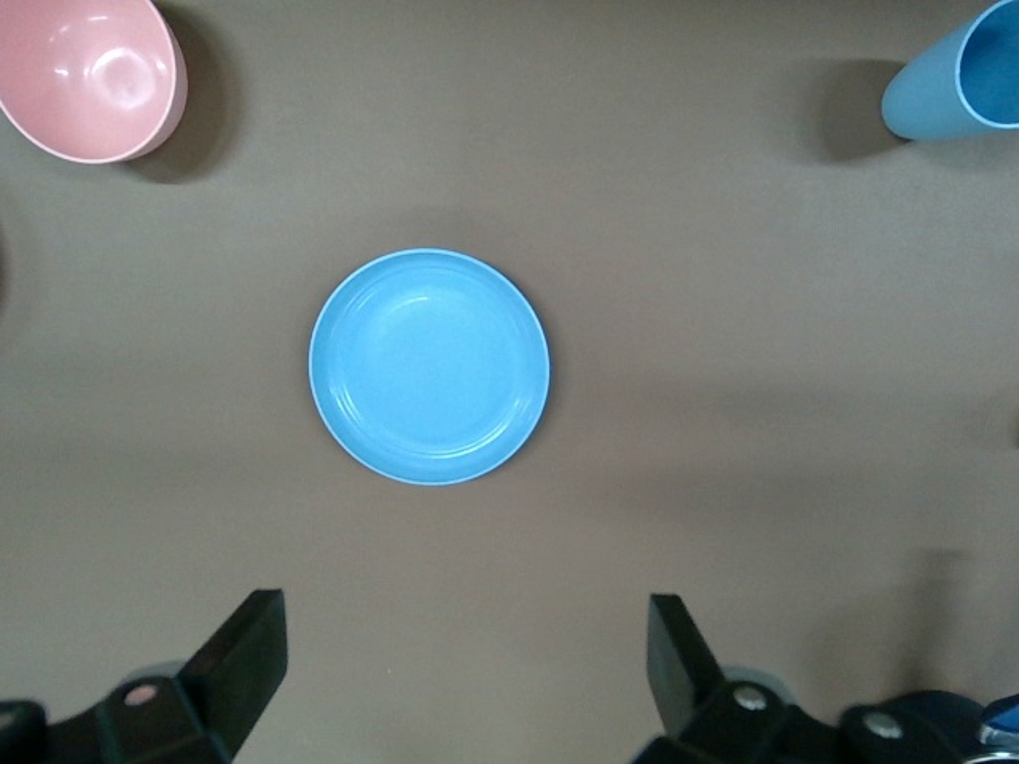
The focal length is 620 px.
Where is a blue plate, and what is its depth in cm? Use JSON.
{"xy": [430, 366], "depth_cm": 52.6}
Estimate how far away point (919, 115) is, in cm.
44.9
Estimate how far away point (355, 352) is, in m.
0.52
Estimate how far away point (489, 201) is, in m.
0.50
